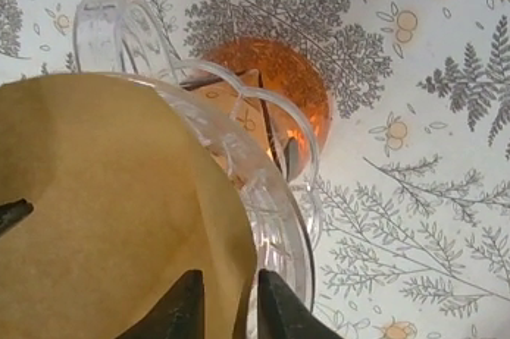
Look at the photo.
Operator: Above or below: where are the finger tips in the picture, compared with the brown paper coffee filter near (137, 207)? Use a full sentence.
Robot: The finger tips appear below the brown paper coffee filter near (137, 207) in the picture.
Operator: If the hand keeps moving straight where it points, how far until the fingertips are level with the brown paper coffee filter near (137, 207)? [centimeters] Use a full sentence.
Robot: Measured along the approach axis, the fingertips are short of the brown paper coffee filter near (137, 207) by 4.2 cm.
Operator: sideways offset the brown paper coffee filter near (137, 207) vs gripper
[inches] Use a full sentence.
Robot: Compared with the fingertips, the brown paper coffee filter near (137, 207) sits off to the side by 1.2 in to the left.
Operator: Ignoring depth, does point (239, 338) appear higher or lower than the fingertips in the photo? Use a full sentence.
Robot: In the photo, point (239, 338) appears lower than the fingertips.
